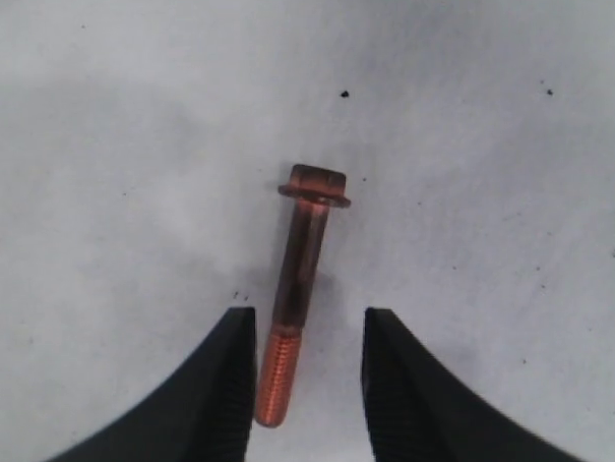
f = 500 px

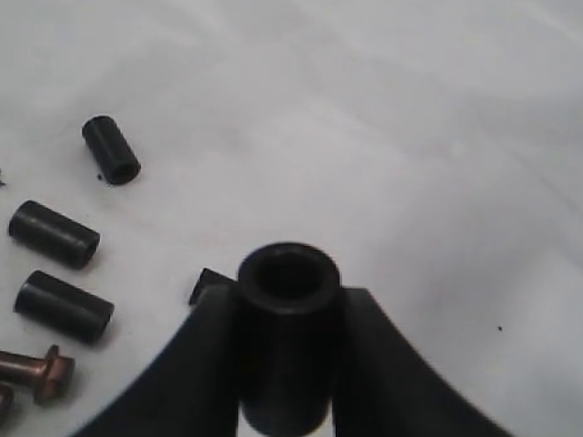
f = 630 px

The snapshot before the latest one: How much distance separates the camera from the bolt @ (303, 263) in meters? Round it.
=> 0.14
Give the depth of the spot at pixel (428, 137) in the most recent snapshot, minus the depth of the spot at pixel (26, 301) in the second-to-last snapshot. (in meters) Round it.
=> 0.27
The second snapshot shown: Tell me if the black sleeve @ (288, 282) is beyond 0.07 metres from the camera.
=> yes
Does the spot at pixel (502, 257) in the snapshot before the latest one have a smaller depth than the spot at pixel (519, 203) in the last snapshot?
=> yes
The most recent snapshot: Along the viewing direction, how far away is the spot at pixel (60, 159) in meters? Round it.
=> 0.31
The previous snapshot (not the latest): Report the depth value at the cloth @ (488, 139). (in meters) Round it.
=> 0.15
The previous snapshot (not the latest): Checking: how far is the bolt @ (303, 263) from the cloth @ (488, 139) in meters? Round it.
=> 0.06
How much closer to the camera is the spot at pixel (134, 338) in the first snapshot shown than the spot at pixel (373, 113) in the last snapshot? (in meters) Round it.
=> 0.27
